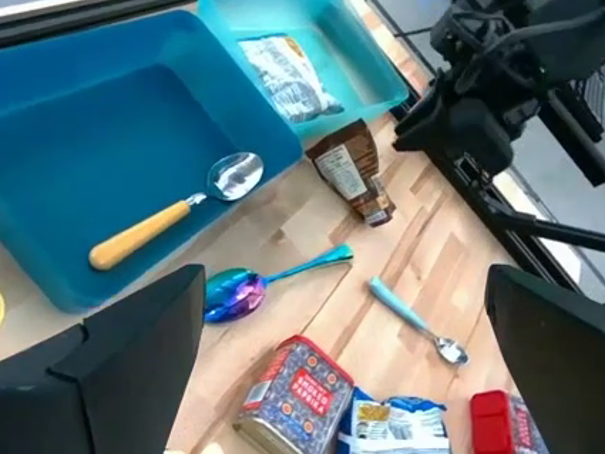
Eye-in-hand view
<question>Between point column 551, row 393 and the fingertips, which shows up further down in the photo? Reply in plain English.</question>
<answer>In the photo, point column 551, row 393 appears further down.</answer>
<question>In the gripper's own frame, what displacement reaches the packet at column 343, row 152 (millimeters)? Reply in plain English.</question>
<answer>Using the gripper's own axes, the move from the fingertips to the packet at column 343, row 152 is 29 millimeters to the right, 73 millimeters down and 426 millimeters forward.</answer>
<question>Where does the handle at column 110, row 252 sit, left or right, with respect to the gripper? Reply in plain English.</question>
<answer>In the photo, the handle at column 110, row 252 is found to the left of the gripper.</answer>
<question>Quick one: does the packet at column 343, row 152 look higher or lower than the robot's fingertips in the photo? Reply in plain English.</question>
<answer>The packet at column 343, row 152 is higher in the photo.</answer>
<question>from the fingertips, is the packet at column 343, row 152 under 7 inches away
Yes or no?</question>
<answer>No.</answer>
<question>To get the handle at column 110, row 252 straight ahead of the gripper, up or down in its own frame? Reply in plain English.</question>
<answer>In the tool frame, pointing straight at the handle at column 110, row 252 requires the gripper to move down.</answer>
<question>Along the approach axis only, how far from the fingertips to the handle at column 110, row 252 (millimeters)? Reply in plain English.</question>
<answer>Ignoring sideways offset, the handle at column 110, row 252 is ahead of the fingertips along the tool axis by 222 millimeters.</answer>
